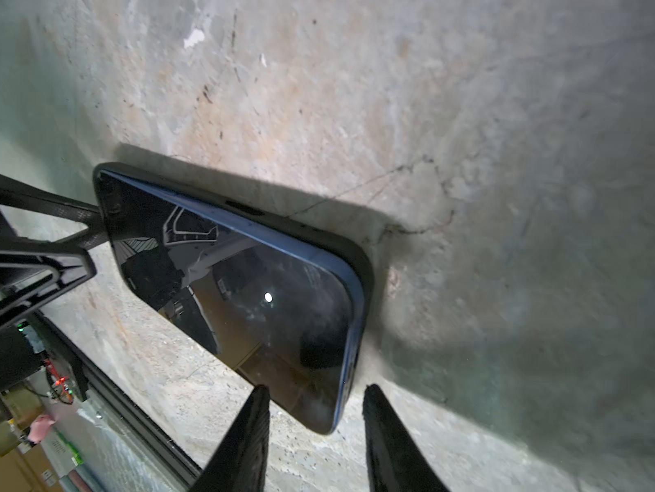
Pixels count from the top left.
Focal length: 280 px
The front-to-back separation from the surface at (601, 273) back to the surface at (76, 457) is 47.0cm.
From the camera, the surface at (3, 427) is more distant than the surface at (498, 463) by 47.7cm.
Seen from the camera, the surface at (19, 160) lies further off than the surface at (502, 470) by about 11.4cm.
